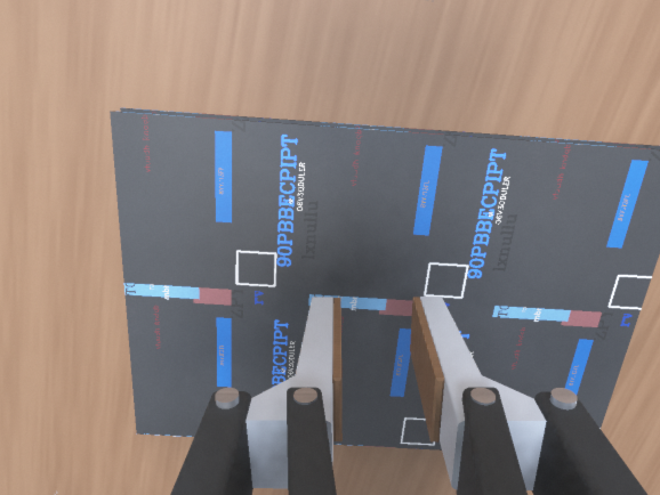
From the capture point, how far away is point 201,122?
0.494 ft

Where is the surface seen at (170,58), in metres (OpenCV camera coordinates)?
(-0.047, -0.056, 0.153)

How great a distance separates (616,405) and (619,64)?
127 mm

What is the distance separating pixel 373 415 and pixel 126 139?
4.99 inches

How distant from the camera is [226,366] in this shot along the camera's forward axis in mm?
181

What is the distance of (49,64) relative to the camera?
15.3 centimetres

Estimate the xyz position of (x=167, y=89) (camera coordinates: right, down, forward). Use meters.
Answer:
(-0.049, -0.048, 0.156)

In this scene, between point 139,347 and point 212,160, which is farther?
point 139,347

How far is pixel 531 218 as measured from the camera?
163 millimetres

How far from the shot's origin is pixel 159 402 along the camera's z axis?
186mm

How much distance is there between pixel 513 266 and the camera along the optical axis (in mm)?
169

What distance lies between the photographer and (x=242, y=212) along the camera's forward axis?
0.161m

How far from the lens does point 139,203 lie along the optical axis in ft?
0.522

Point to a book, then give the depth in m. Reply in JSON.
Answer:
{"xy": [378, 243], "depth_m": 0.165}

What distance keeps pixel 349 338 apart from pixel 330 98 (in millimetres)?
79

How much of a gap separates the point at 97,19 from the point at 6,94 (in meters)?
0.037
